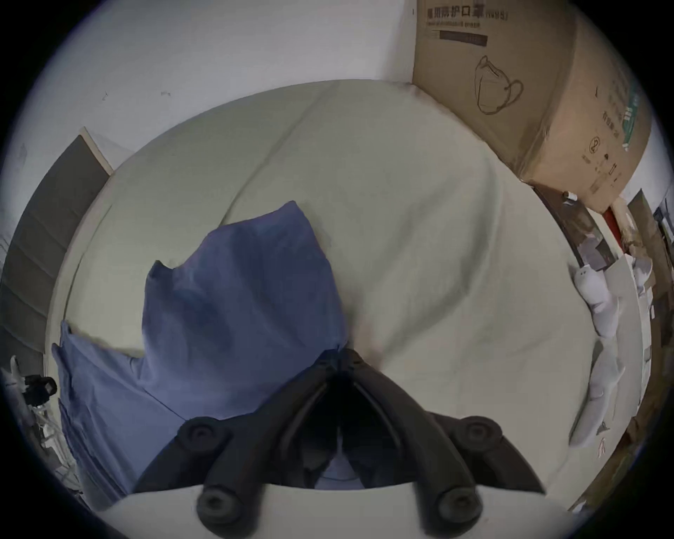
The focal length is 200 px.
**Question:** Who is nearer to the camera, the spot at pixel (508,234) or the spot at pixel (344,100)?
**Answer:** spot at pixel (508,234)

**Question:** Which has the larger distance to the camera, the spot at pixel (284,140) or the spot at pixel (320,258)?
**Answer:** spot at pixel (284,140)

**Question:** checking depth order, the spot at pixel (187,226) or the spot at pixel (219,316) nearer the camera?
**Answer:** spot at pixel (219,316)

